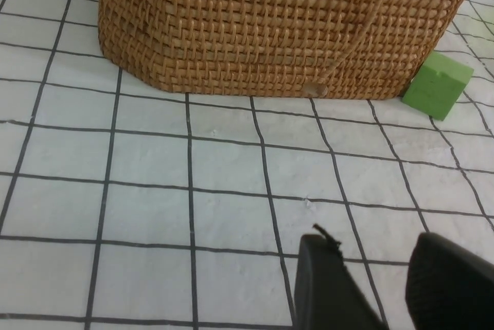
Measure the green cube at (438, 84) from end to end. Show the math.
Real size: about 4.4 cm
Endpoints: (422, 111), (453, 60)
Size in pixels = sqrt((453 - 422)^2 + (111 - 60)^2) = 60 px
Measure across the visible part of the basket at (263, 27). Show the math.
Real size: about 24.5 cm
Endpoints: (98, 28), (445, 28)
Size in pixels = 445 - 98 = 347 px
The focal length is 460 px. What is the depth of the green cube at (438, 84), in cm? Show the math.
Depth = focal length * real size / size in pixels = 460 * 4.4 / 60 = 33.7 cm
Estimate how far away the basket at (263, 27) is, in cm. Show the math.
Depth = focal length * real size / size in pixels = 460 * 24.5 / 347 = 32.5 cm
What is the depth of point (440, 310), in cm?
10.4
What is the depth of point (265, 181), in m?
0.28
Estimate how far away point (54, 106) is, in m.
0.30
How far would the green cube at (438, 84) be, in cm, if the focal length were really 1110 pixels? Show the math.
Depth = focal length * real size / size in pixels = 1110 * 4.4 / 60 = 81.4 cm
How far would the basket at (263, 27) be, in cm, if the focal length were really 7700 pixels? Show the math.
Depth = focal length * real size / size in pixels = 7700 * 24.5 / 347 = 543.7 cm
